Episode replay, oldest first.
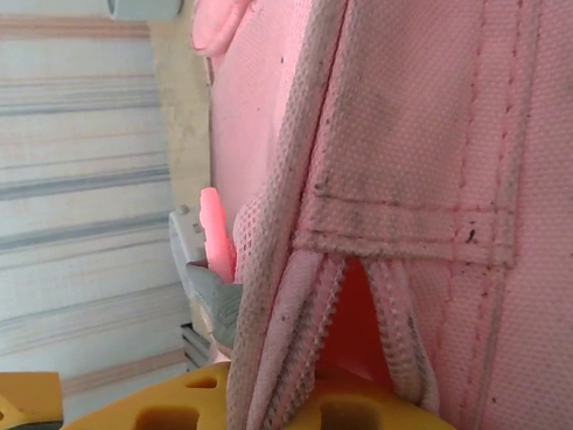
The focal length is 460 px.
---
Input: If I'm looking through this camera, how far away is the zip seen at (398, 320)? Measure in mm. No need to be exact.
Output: Roughly 71 mm
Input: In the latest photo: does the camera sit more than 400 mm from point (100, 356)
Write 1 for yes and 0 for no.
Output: 1
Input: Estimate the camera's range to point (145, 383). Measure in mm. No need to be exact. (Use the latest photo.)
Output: Roughly 718 mm
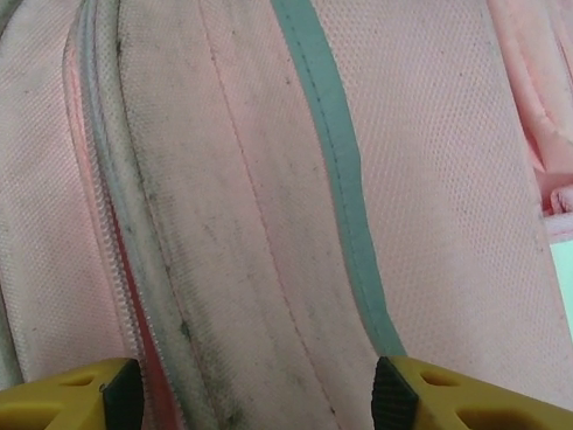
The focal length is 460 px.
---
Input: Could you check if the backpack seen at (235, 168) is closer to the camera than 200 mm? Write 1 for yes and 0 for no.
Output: 1
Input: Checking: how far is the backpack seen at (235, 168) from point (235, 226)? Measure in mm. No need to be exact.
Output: Roughly 13 mm
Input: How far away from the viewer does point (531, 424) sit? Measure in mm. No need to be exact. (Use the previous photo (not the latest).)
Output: Roughly 77 mm
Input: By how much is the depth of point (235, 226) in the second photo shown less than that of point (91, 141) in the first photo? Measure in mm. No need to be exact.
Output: 561 mm
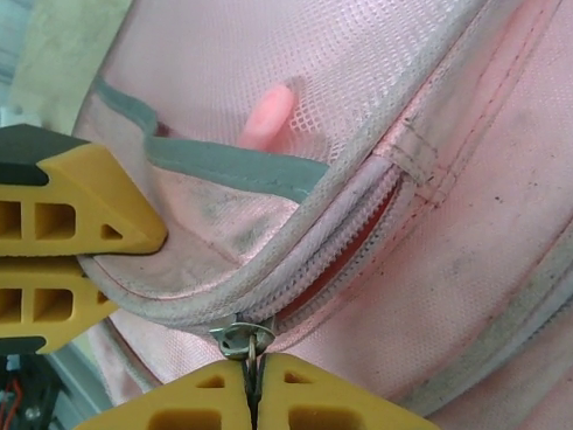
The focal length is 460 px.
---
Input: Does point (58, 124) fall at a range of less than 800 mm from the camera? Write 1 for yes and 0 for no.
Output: 1
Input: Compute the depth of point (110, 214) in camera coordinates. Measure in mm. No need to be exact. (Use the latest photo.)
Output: Roughly 103 mm
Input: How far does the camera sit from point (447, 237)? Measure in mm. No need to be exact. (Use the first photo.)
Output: Roughly 80 mm
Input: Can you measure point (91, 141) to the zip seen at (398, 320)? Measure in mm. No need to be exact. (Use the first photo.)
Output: Roughly 680 mm
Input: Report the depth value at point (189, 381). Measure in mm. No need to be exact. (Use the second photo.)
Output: Roughly 91 mm
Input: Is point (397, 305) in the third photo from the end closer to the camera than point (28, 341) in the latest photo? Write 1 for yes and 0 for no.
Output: 1
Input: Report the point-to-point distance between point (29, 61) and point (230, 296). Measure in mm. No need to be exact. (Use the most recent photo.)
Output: Roughly 631 mm
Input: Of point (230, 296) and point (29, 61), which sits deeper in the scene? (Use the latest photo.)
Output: Point (29, 61)
